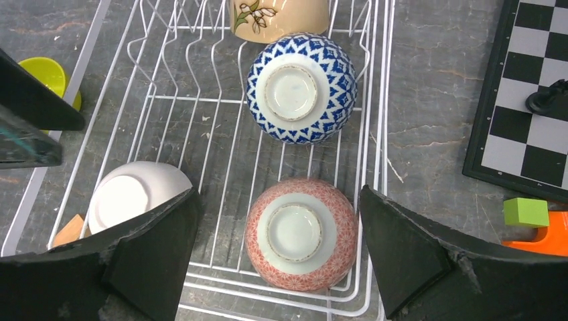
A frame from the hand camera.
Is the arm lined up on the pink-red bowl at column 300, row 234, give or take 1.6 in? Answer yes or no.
No

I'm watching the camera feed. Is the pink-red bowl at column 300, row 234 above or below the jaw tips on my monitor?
Below

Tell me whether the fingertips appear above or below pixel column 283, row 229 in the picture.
Above

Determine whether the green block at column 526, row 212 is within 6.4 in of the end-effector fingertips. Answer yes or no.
No

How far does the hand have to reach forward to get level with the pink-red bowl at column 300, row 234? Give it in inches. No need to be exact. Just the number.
1

